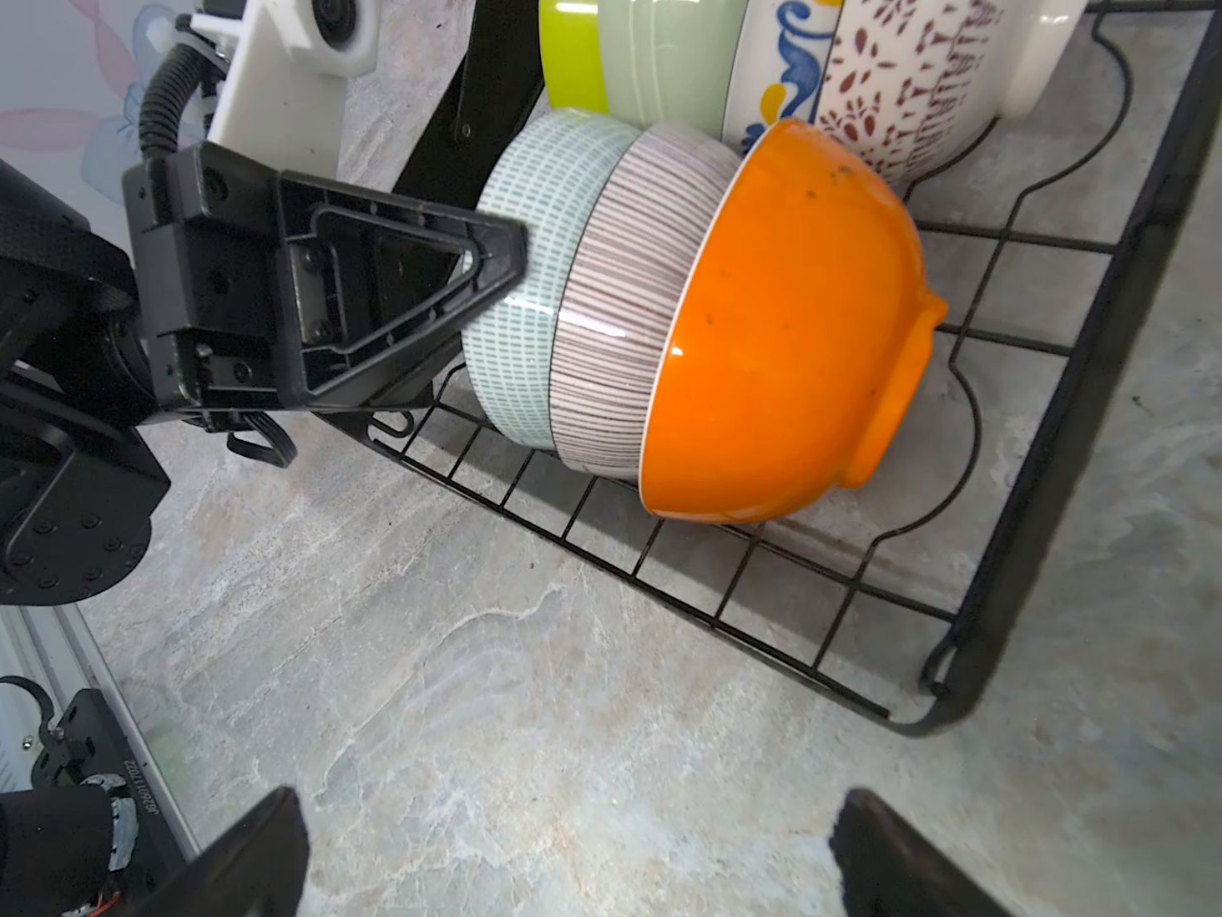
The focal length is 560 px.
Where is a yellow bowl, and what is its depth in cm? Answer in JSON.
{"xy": [581, 81], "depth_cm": 22.6}
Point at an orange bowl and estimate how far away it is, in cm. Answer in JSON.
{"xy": [809, 311], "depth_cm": 14.4}
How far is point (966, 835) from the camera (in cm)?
18.1
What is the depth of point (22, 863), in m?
0.289
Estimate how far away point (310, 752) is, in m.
0.304
